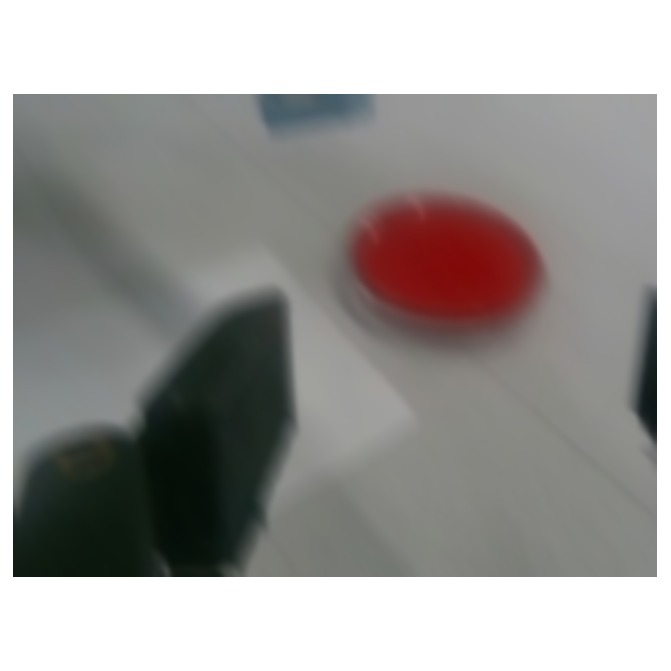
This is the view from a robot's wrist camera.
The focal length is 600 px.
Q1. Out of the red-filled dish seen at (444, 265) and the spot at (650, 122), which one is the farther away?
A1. The spot at (650, 122).

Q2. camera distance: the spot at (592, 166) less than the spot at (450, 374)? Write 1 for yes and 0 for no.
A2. 0

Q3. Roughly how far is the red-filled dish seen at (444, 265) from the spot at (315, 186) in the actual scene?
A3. 91 millimeters.

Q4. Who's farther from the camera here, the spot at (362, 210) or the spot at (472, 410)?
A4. The spot at (362, 210).

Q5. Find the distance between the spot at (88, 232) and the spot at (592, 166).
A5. 253 millimeters.

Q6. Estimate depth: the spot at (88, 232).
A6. 259 millimeters.

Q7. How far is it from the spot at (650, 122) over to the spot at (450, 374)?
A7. 261 millimeters.

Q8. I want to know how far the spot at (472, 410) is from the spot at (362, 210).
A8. 119 millimeters.

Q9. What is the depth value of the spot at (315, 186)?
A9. 288 millimeters.

